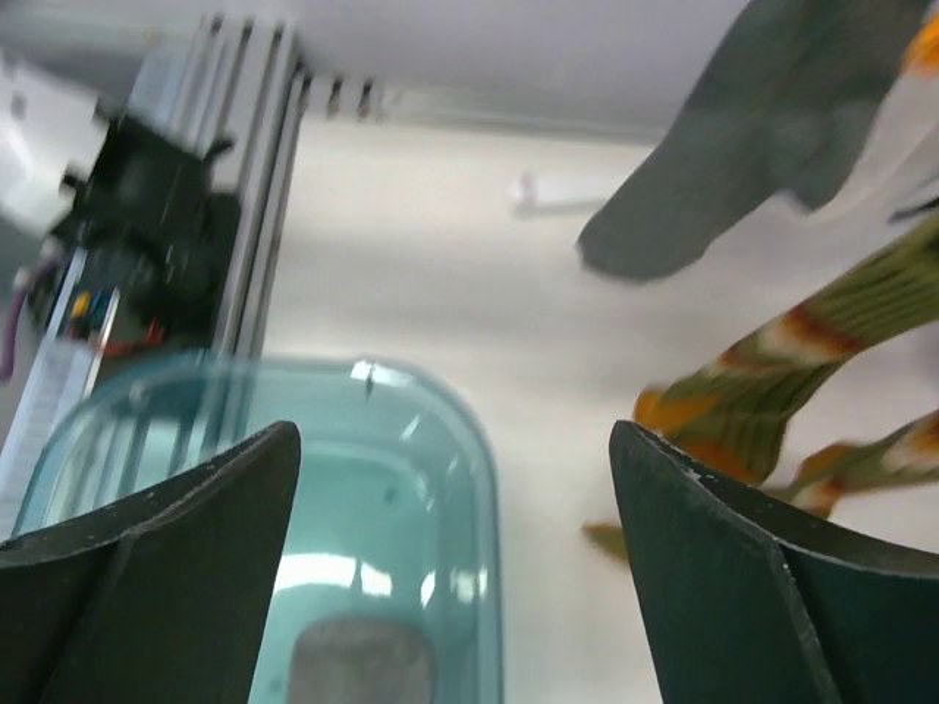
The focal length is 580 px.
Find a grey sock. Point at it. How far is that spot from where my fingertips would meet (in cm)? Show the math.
Where the fingertips would meet: at (453, 448), depth ≈ 14.9 cm
Grey sock: at (357, 660), depth ≈ 34.1 cm
Forward = object depth − fingertip depth = 34.1 − 14.9 = 19.2 cm
Right of the fingertips ≈ -6.1 cm
Down from the fingertips ≈ 15.0 cm
Total distance = √(forward² + right² + down²) = √(19.2² + (-6.1)² + 15.0²) = 25.1 cm
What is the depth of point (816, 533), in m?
0.079
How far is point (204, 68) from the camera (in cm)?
53.8
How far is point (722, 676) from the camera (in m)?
0.087
